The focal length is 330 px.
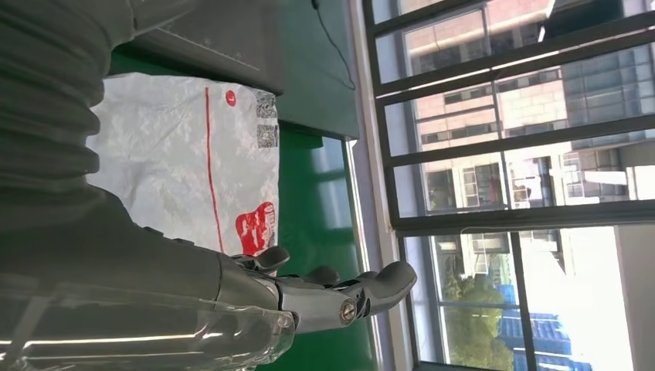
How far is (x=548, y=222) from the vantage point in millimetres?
2700

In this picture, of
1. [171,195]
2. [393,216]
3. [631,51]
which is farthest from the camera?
[393,216]

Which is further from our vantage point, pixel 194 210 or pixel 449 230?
pixel 449 230

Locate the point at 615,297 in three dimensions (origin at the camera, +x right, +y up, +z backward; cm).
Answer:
(220.6, -81.8, -250.8)

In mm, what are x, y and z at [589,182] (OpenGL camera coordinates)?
(2049, 55, -2560)

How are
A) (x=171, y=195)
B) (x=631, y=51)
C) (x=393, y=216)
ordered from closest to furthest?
(x=171, y=195) < (x=631, y=51) < (x=393, y=216)

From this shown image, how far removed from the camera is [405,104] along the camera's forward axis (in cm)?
333.3

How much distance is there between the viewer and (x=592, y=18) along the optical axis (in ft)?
8.315

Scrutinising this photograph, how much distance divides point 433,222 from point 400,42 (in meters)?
1.861

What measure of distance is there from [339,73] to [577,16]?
2895 millimetres

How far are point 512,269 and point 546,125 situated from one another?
49.17 inches

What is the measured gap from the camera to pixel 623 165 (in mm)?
2454

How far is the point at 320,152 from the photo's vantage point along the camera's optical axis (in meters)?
0.694

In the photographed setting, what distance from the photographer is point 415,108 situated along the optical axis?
328.3cm

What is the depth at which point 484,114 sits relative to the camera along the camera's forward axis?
2.954m

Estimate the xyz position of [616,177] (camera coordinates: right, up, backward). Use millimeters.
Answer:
(2185, 94, -2475)

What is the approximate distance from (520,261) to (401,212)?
3.700 feet

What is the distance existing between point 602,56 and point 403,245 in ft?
7.395

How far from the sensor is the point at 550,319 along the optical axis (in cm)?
274.9

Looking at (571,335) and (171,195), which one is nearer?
(171,195)

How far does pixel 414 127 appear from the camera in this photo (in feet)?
10.793

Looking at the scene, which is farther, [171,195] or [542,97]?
[542,97]

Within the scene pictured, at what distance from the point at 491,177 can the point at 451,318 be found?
1.405 meters
